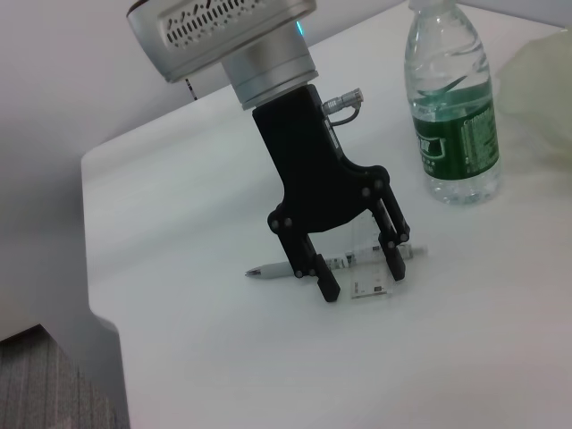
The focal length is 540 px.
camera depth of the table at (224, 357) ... 15.5 in
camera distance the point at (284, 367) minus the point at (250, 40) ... 3.2 in
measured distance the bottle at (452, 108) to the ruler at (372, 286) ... 5.5 in
